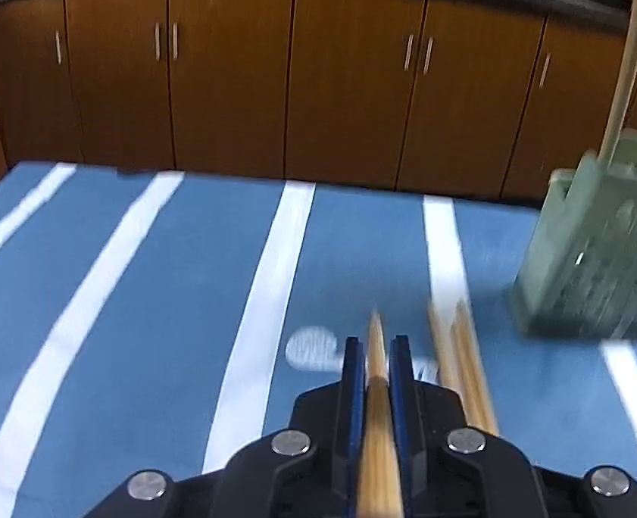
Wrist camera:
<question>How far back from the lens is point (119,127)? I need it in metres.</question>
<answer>Its depth is about 1.464 metres.</answer>
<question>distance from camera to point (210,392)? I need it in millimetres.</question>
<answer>268 millimetres.</answer>
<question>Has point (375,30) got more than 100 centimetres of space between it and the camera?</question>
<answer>yes</answer>
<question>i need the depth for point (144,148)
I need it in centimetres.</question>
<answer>I'd estimate 151.7 centimetres.</answer>
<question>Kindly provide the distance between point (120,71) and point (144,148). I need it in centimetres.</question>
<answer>About 28.8 centimetres.</answer>
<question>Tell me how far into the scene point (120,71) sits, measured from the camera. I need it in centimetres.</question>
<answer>The camera is 133.7 centimetres from point (120,71).</answer>
